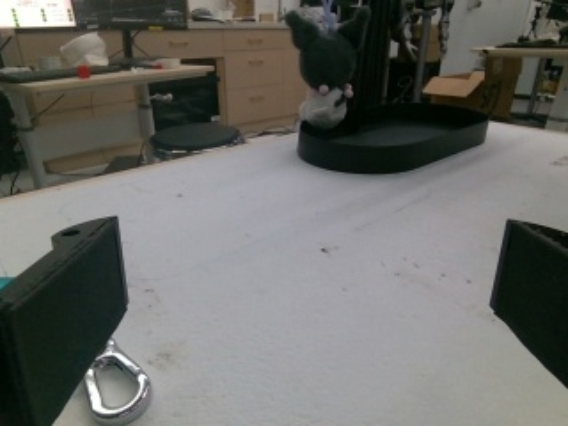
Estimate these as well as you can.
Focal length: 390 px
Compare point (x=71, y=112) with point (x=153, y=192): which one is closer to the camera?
point (x=153, y=192)
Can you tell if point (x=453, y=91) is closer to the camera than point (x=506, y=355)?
no
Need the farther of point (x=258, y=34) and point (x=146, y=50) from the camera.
point (x=258, y=34)
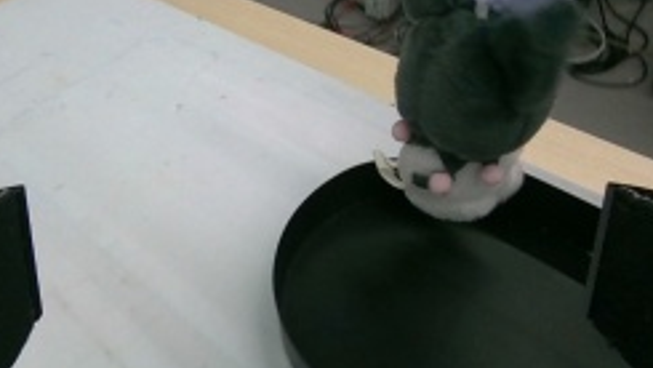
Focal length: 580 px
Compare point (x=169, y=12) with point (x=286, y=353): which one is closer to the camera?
point (x=286, y=353)
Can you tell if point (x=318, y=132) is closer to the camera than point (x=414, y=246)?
no
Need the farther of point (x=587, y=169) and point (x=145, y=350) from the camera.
point (x=587, y=169)
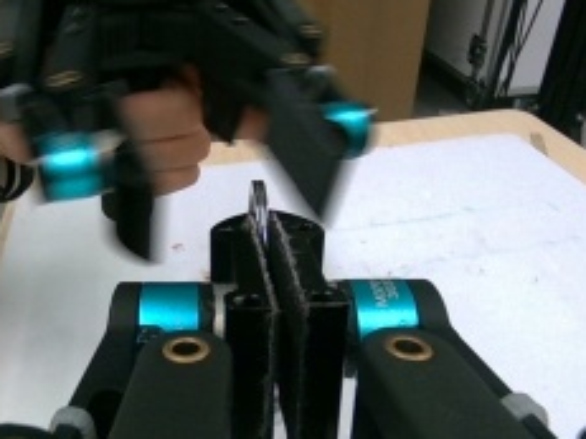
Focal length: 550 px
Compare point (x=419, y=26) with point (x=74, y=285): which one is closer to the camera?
point (x=74, y=285)
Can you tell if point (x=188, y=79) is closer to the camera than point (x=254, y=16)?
no
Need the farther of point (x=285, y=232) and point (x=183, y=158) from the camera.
point (x=183, y=158)
